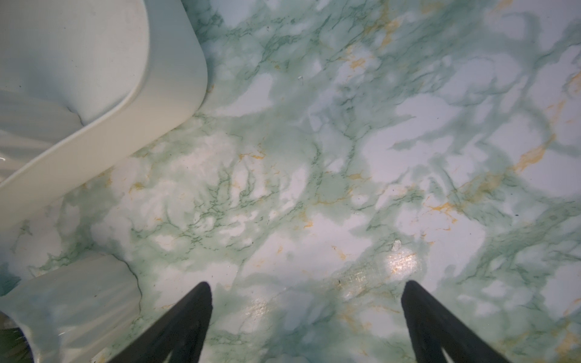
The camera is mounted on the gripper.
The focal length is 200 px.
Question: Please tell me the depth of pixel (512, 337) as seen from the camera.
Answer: 17.8 cm

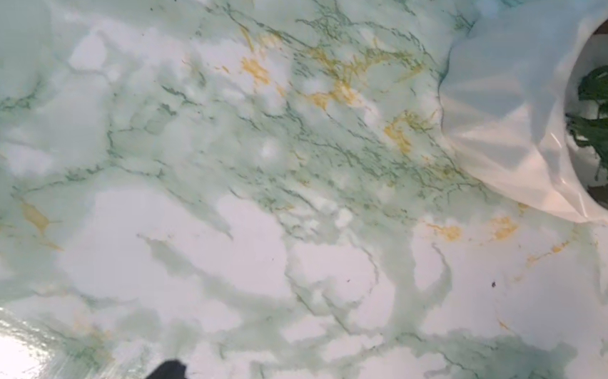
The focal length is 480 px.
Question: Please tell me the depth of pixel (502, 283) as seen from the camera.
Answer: 25.4 cm

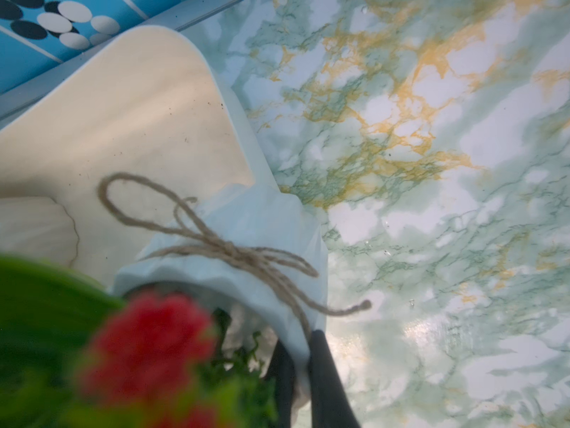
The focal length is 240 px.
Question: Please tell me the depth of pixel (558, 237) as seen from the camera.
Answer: 20.9 cm

